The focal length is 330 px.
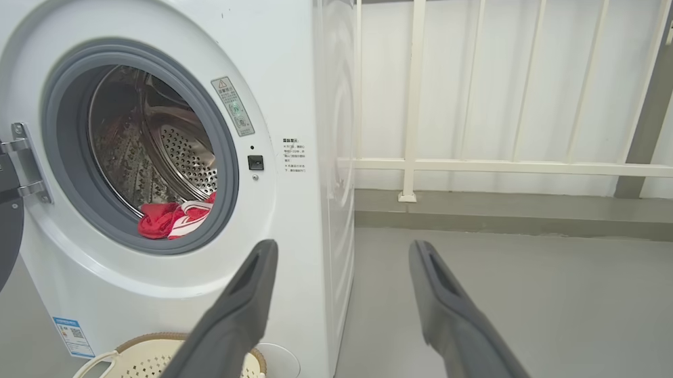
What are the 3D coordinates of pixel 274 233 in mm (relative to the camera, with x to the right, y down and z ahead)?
(-97, 68, 503)

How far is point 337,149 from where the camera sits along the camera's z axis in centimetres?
60.1

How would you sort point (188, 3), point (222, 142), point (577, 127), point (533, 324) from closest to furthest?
1. point (188, 3)
2. point (222, 142)
3. point (533, 324)
4. point (577, 127)

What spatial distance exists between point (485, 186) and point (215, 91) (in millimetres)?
1321

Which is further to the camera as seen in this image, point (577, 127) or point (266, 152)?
point (577, 127)

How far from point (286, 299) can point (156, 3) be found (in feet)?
1.500

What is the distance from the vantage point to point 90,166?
0.608 meters

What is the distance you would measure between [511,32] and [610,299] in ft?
3.156

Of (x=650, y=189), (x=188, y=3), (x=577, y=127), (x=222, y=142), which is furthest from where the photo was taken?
(x=650, y=189)

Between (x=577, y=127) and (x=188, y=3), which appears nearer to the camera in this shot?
(x=188, y=3)

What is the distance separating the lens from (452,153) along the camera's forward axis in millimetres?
1426

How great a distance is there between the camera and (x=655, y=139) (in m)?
1.295

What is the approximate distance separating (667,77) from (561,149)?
42.9 centimetres

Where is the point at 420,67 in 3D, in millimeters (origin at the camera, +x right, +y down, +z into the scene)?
(300, -435, 1251)

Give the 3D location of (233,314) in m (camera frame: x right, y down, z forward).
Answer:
(-0.025, 0.030, 0.076)

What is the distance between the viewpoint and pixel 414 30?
1.221 m

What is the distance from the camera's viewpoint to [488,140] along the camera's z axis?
1386 millimetres

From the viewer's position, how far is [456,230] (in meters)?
1.302

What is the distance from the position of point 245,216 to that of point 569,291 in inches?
36.67

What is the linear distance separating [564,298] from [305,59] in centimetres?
94.1

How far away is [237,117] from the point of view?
473mm

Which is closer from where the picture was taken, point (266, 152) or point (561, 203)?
point (266, 152)

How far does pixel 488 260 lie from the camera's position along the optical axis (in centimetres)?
109.7
